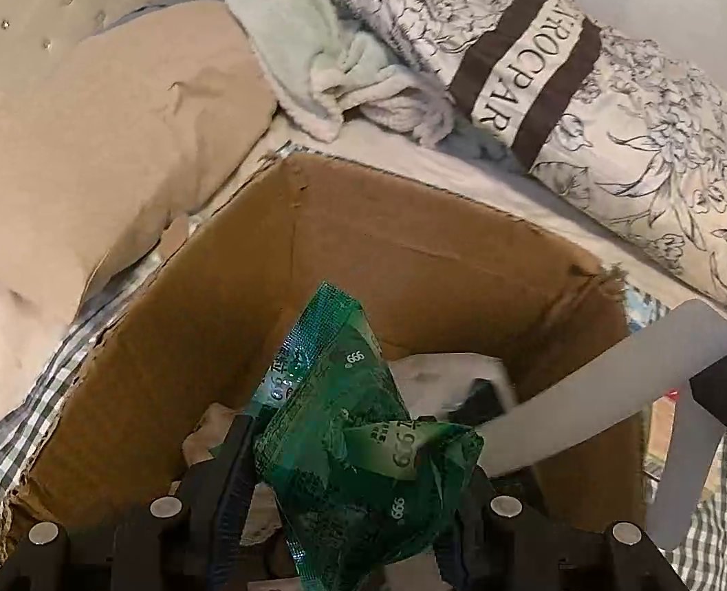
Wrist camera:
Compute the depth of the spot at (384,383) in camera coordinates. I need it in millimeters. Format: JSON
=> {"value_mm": 102}
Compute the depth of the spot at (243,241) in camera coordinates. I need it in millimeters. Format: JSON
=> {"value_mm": 229}
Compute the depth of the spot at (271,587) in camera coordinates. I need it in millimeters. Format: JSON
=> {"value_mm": 203}
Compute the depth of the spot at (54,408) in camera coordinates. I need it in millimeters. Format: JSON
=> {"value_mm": 227}
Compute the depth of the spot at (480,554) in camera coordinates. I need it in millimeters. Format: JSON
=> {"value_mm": 68}
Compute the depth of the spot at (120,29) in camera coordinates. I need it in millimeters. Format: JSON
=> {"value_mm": 432}
